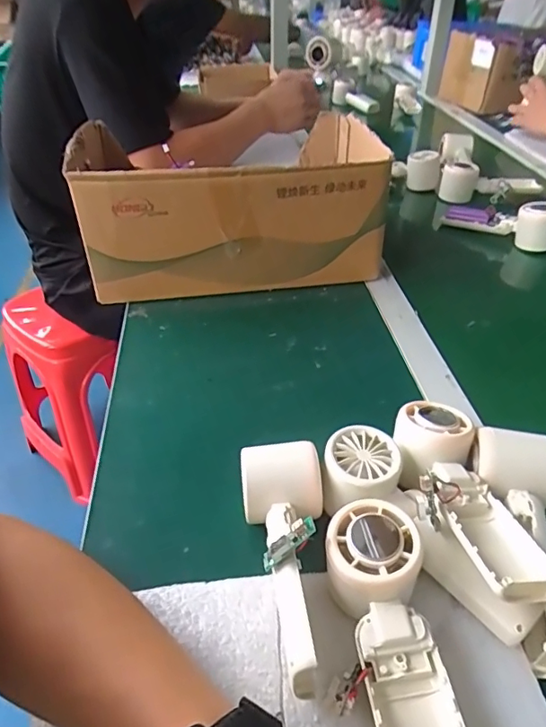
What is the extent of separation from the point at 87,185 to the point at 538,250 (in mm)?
609

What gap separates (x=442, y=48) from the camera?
1.441 m

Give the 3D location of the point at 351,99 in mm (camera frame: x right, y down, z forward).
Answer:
(211, -710, 1383)

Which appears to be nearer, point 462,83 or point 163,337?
point 163,337

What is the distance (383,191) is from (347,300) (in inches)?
5.10

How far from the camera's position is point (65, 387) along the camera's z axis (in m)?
1.123

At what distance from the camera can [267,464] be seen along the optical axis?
0.371 metres

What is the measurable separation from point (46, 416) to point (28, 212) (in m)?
0.659

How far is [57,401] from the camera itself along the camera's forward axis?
1.141 m

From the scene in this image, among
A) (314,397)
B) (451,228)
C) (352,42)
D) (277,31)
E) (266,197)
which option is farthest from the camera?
(352,42)

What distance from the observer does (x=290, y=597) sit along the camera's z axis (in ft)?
0.965

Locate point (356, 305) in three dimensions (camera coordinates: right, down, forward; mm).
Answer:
(98, -68, 607)

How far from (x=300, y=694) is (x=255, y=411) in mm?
249

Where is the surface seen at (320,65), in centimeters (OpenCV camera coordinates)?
(9.3, -58.9, 101.6)

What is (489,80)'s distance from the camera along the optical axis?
1.286 metres

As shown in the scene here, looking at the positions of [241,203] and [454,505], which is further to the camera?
[241,203]

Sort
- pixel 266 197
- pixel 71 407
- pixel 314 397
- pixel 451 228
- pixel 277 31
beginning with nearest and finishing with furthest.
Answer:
pixel 314 397 → pixel 266 197 → pixel 451 228 → pixel 71 407 → pixel 277 31

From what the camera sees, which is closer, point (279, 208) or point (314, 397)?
point (314, 397)

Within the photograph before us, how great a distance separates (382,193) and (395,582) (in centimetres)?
43.8

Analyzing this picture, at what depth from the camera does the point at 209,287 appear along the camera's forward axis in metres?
0.627

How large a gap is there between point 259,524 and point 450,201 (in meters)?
0.727

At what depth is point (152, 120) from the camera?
842 millimetres

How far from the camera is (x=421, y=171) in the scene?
91.0 cm
